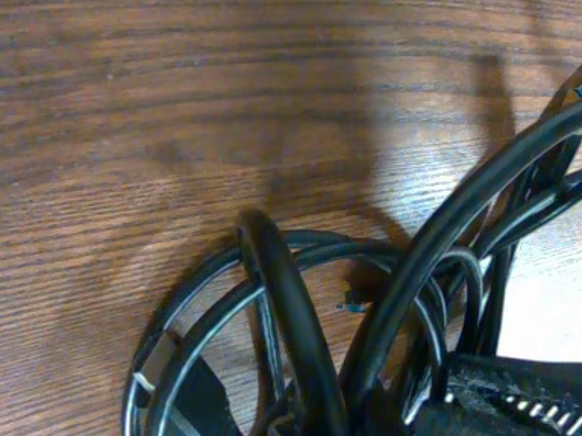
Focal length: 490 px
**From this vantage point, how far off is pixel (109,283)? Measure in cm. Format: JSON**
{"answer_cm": 13.7}

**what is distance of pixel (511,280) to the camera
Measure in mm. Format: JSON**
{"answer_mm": 204}

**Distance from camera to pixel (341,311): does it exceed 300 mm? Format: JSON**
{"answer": false}

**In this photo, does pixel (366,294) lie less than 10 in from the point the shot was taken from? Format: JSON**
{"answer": true}

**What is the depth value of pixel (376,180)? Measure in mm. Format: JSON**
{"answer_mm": 164}

